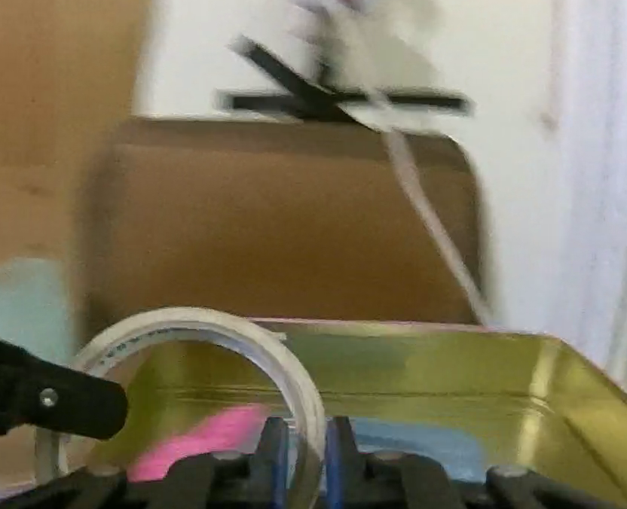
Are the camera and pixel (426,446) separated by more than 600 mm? nope
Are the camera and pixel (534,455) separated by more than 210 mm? yep
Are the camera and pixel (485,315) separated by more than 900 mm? nope
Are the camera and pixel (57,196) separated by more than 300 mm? yep
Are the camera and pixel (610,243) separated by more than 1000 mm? nope
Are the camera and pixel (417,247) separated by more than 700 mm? nope
